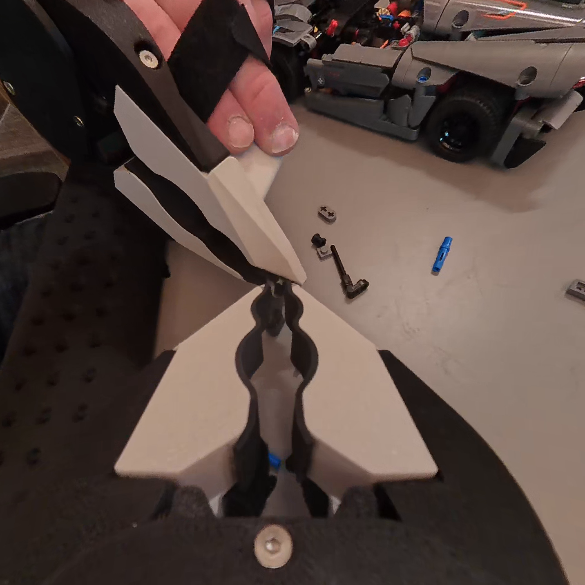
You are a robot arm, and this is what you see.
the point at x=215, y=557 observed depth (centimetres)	4.4
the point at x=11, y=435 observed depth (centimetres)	17.2
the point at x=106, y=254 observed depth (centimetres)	22.9
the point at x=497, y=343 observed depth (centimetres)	18.0
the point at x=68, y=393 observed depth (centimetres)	18.0
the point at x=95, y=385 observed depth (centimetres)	18.0
